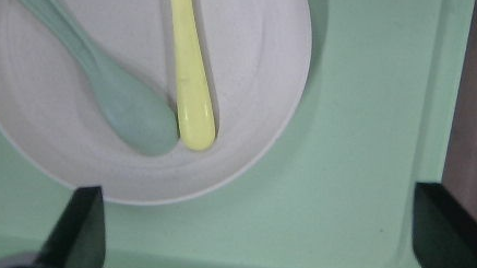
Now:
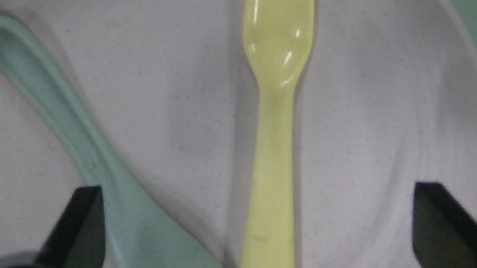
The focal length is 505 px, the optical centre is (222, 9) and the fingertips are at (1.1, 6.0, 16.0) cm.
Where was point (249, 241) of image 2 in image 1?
[179, 83]
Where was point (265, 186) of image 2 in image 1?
[182, 47]
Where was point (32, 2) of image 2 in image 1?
out of view
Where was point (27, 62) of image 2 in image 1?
out of view
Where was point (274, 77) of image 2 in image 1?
out of view
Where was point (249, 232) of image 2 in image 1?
[178, 78]
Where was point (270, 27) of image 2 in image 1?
out of view
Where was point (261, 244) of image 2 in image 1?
[186, 83]
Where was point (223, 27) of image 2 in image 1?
out of view
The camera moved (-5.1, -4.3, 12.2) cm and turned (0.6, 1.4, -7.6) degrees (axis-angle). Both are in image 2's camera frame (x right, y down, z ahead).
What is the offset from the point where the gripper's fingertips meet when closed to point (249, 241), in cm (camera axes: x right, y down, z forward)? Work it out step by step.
Match in image 1: (179, 83)
Lens distortion: small
Without the rotation = (179, 83) rotated by (-0.6, -1.4, 7.6) degrees = (157, 81)
Disparity in y = 81 - 241 = -160 px
Pixels from centre = 81 - 9 = 72 px
Depth = (focal length · move down - pixels from centre · move ahead) / disparity = (505 · (-4.3) - 72 · 12.2) / (-160) = (-2171.5 - 878.4) / (-160) = -3049.9 / (-160) = 19.1 cm
Right of the camera = (x - centre x) · depth / focal length = (249 - 222) · 19.1 / 505 = 1.0 cm
Down from the camera = (y - centre y) · depth / focal length = (241 - 9) · 19.1 / 505 = 8.8 cm
Offset = (right, down, depth) - fingertips = (1.0, 8.8, 19.1) - (1.1, 6.0, 16.0) = (-0.1, 2.8, 3.1) cm
Between the fingers? no
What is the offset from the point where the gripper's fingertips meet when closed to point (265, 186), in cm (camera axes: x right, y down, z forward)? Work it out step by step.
Match in image 1: (182, 47)
Lens distortion: small
Without the rotation = (182, 47) rotated by (-0.6, -1.4, 7.6) degrees = (165, 46)
Disparity in y = 46 - 186 = -140 px
Pixels from centre = 46 - 9 = 37 px
Depth = (focal length · move down - pixels from centre · move ahead) / disparity = (505 · (-4.3) - 37 · 12.2) / (-140) = (-2171.5 - 451.4) / (-140) = -2622.9 / (-140) = 18.7 cm
Right of the camera = (x - centre x) · depth / focal length = (265 - 222) · 18.7 / 505 = 1.6 cm
Down from the camera = (y - centre y) · depth / focal length = (186 - 9) · 18.7 / 505 = 6.6 cm
Offset = (right, down, depth) - fingertips = (1.6, 6.6, 18.7) - (1.1, 6.0, 16.0) = (0.5, 0.6, 2.7) cm
Between the fingers? no
